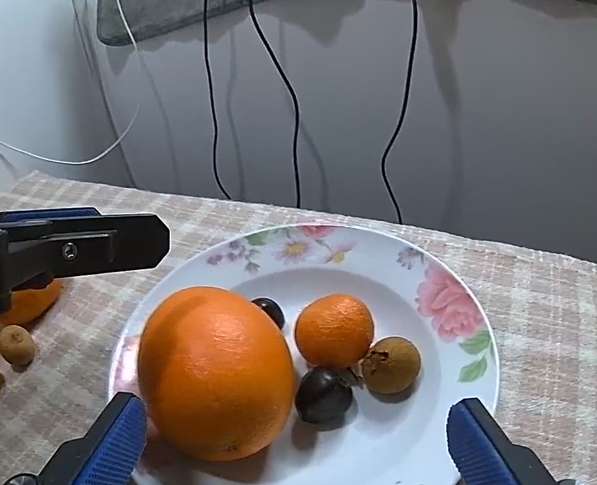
**Roughly how far is the point at (286, 139) from the point at (319, 28) in the actual scene?**
I get 14.8cm.

**Range to the point at (374, 262)?**
The point at (374, 262) sits about 23.1cm away.

**Could you estimate how far the point at (474, 387) is from the camera?**
It's about 16.0cm away.

**Check the photo: how much farther is the point at (481, 163) than the point at (519, 460)?**
34.5cm farther.

**Please estimate how far the point at (519, 460) lies from the point at (193, 412).**
Straight line: 10.6cm.

**does the point at (286, 139) exceed 37cm in distance from the camera
Write 1 for yes and 0 for no.**
1

